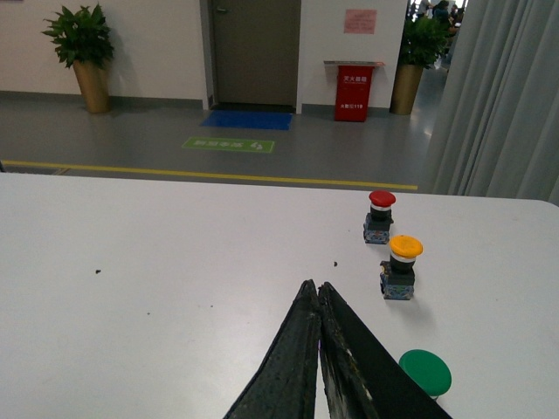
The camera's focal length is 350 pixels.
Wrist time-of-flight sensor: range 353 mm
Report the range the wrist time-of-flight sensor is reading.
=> 353 mm
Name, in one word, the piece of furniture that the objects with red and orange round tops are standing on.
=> table
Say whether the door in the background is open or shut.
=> shut
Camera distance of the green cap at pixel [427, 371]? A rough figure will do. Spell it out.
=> two hundred fifty-two millimetres
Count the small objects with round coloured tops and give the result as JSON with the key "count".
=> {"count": 3}
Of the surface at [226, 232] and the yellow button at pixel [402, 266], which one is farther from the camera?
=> the surface at [226, 232]
